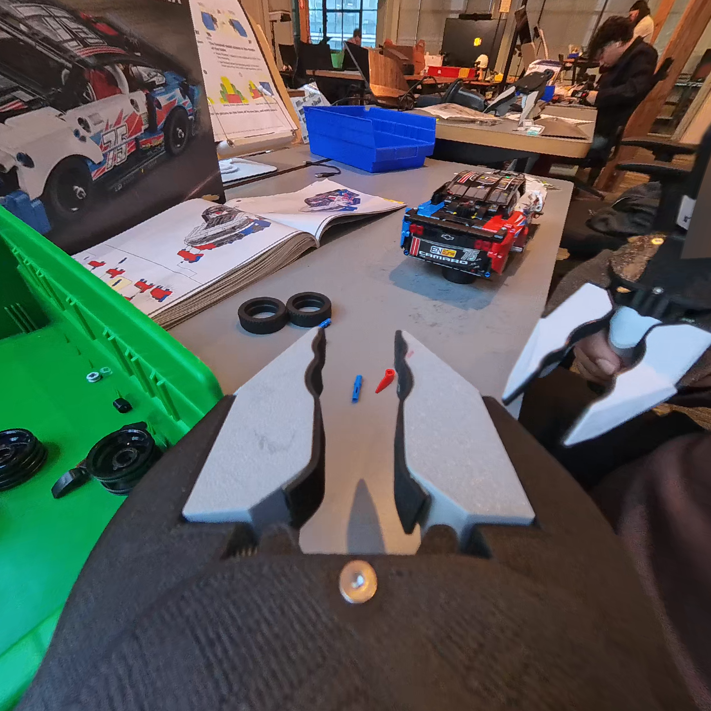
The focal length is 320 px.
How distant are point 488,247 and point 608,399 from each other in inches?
7.52

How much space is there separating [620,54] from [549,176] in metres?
2.704

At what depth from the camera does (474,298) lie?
35.0 centimetres

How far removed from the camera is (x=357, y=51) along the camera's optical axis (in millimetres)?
1066

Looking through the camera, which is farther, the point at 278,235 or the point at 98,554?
the point at 278,235

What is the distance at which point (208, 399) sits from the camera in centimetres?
11.0

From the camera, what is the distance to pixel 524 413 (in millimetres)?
300

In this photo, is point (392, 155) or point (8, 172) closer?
point (8, 172)

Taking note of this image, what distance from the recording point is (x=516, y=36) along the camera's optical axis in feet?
9.829

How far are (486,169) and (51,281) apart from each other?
0.953 metres

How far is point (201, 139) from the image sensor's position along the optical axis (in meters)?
0.450

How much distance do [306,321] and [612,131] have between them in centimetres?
343.6

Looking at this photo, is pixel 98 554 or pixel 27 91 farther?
pixel 27 91

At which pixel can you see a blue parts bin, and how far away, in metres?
(368, 136), 0.710 metres

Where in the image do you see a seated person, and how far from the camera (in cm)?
(624, 75), 229.3 cm

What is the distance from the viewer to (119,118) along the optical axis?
1.210ft

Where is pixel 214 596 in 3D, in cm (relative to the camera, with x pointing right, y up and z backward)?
(-2.1, -3.7, -4.8)

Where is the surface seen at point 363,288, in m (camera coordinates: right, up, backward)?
(0.009, 0.075, -0.356)

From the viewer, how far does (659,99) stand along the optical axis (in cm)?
272.9
